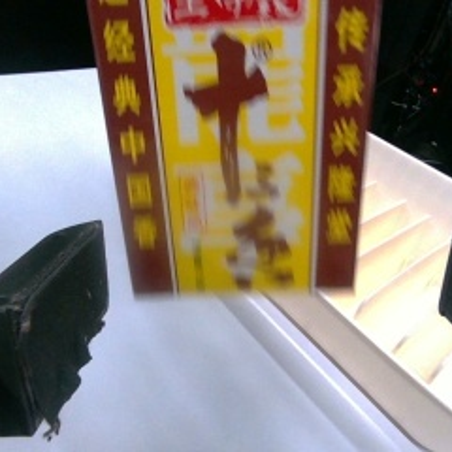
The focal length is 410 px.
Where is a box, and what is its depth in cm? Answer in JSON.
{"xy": [238, 78], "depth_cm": 7.6}
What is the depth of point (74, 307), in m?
0.087
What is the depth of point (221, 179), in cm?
8.3
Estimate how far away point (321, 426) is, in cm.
23.6
